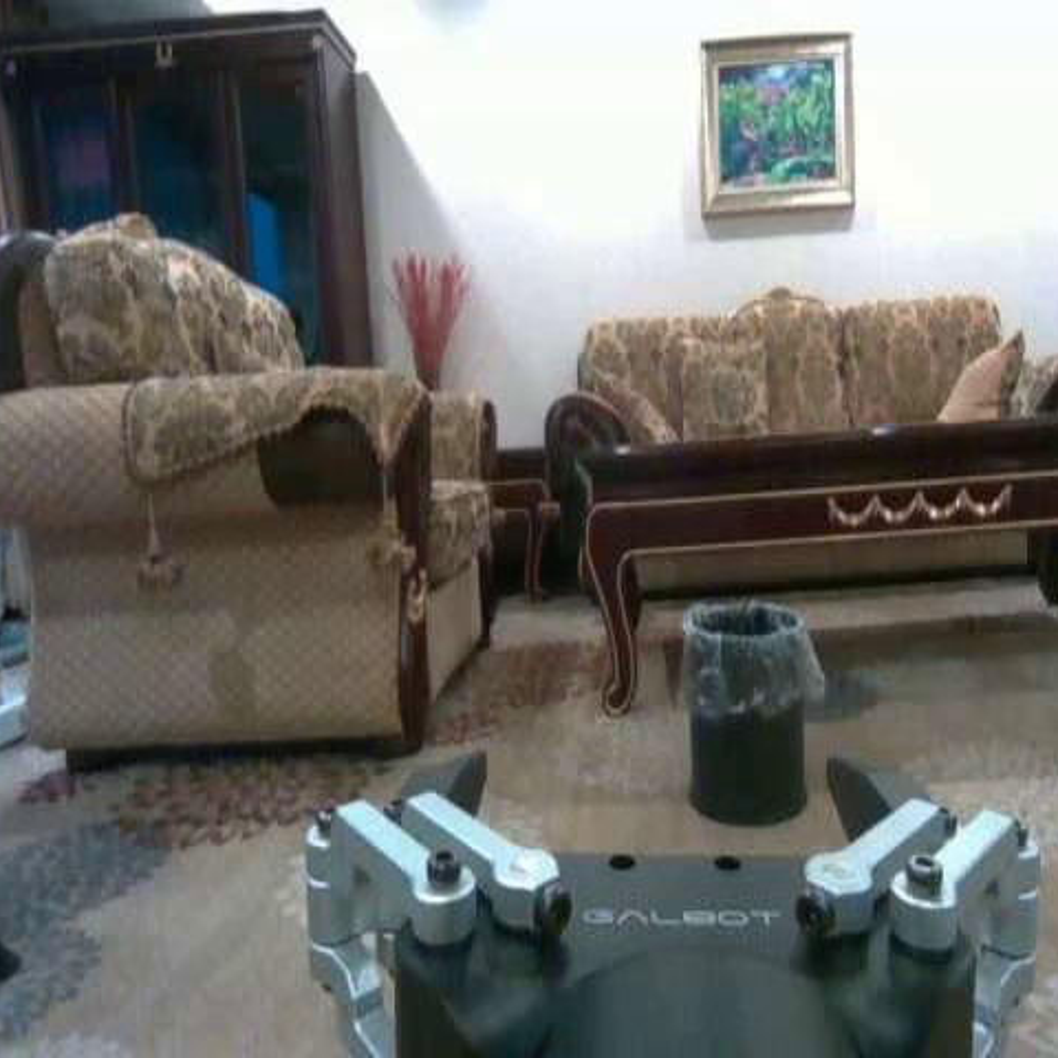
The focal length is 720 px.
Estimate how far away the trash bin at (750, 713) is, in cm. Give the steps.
Real size: about 20.0 cm
Endpoints: (691, 713), (803, 713)
Apparent size = 803 - 691 = 112 px
Distance from the camera = focal length * real size / apparent size = 720 * 20.0 / 112 = 128.6 cm
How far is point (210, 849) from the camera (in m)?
1.306
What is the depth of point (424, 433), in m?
1.671
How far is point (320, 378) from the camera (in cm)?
145.5
